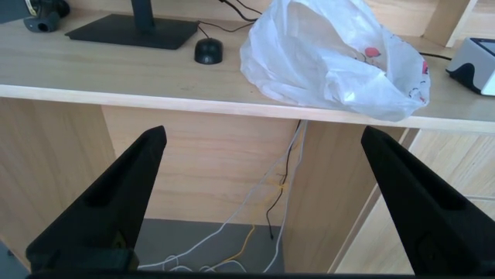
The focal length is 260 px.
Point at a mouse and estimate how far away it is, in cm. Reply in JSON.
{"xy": [209, 50], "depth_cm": 45.2}
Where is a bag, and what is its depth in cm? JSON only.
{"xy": [326, 60], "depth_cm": 26.2}
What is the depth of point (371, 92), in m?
0.267
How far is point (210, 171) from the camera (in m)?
1.073
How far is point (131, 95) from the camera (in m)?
0.343
